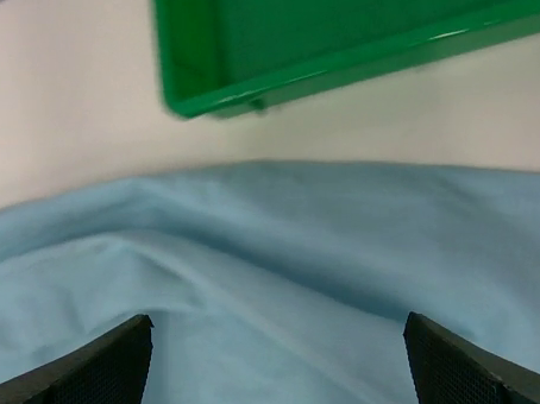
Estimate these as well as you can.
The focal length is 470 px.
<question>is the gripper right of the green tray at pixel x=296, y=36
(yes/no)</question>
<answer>no</answer>
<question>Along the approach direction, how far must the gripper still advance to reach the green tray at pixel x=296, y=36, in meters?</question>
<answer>0.301 meters</answer>
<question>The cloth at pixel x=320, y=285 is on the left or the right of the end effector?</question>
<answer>right</answer>
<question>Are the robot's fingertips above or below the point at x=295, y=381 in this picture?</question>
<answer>above</answer>
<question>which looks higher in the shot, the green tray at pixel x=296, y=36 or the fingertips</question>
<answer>the green tray at pixel x=296, y=36</answer>
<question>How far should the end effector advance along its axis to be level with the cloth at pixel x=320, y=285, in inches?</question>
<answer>5.5 inches</answer>
